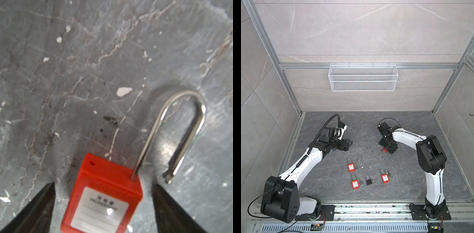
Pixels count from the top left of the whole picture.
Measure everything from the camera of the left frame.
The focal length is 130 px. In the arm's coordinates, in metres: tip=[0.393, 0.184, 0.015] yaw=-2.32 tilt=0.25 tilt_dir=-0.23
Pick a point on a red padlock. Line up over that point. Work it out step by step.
Red padlock: pixel (102, 197)
Spot straight below the gripper: (102, 190)
Gap right in the picture ≈ 0.002 m
Gap up in the picture ≈ 0.010 m (measured parallel to the ground, though from here the point appears below the landing spot)
Picture right, in the arm's axes = (cos(yaw), sin(yaw)) = (cos(-2.32), sin(-2.32)) = (-0.681, -0.732)
Picture up, in the arm's axes = (-sin(yaw), cos(yaw)) = (0.732, -0.681)
Move = gap right × picture right + gap up × picture up = 0.002 × (-0.681, -0.732) + 0.010 × (0.732, -0.681) = (0.006, -0.008) m
New position = tip + move = (0.393, 0.184) + (0.006, -0.008) = (0.399, 0.176) m
Distance to move = √(0.006² + (-0.008)²) = 0.010 m
Lined up to begin with (within 0.02 m)? 0.010 < 0.02, so yes
